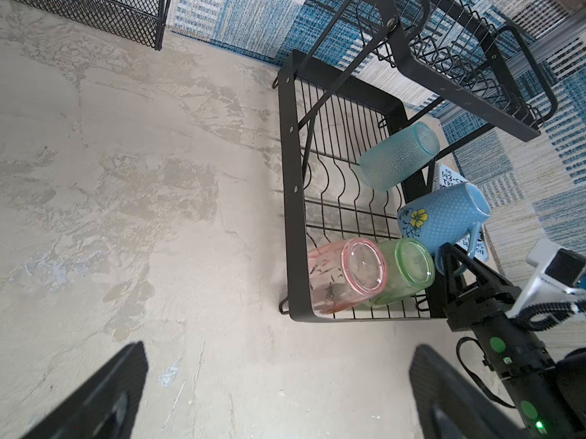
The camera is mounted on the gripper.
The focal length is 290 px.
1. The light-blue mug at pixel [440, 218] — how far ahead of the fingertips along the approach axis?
301mm
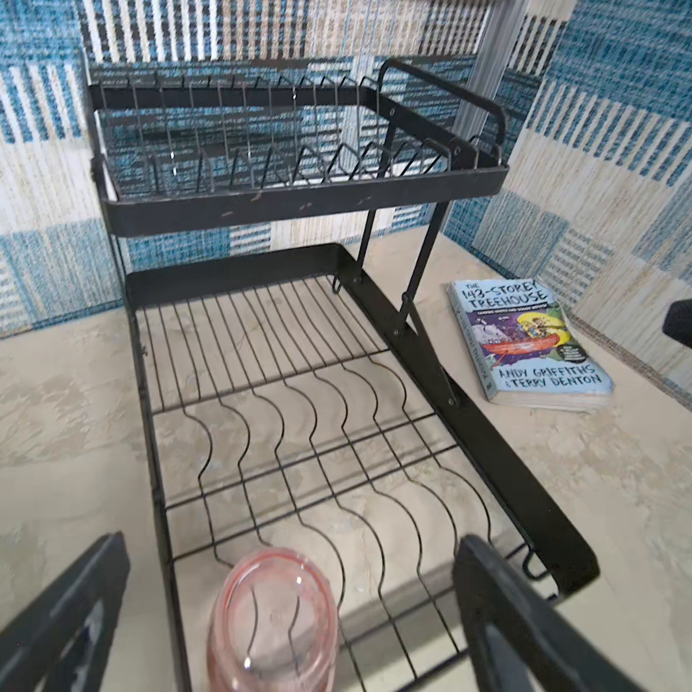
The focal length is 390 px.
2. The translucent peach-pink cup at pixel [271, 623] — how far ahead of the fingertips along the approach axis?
47mm
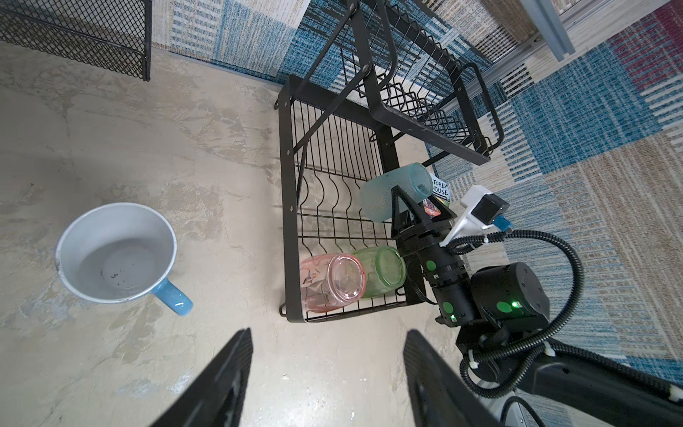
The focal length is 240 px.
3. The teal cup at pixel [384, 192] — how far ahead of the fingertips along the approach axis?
332mm
